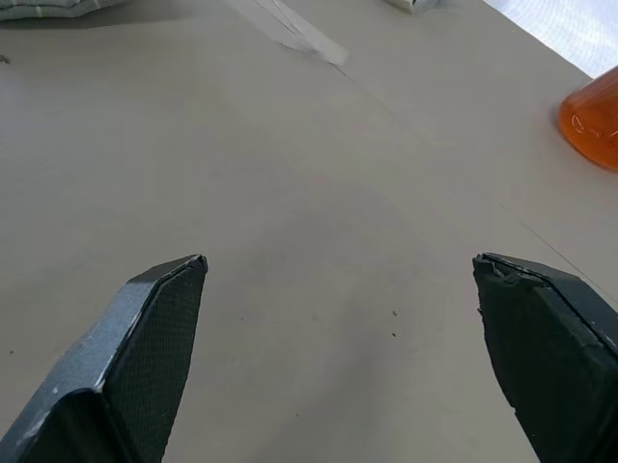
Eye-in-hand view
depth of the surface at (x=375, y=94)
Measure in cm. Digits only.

31.9

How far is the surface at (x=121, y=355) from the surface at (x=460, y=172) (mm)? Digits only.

285

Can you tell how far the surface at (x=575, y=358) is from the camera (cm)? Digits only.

6.1

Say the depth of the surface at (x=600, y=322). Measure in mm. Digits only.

62

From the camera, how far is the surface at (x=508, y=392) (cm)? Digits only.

8.0

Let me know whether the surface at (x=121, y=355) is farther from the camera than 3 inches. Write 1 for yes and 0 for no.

0

